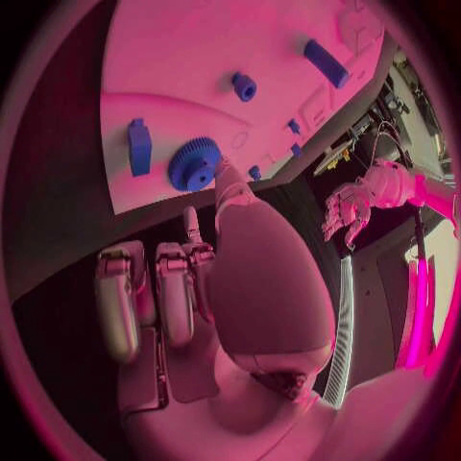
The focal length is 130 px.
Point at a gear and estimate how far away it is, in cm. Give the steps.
Location: (195, 162)
Endpoints: (173, 187), (216, 144)
Apparent size = sqrt((216 - 173)**2 + (187 - 144)**2) = 61 px
Real size ~ 5.9 cm
Distance from the camera = focal length * real size / apparent size = 130 * 5.9 / 61 = 12.6 cm
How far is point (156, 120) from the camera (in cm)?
7.2
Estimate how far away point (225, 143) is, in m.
0.142
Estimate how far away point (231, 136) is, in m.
0.138
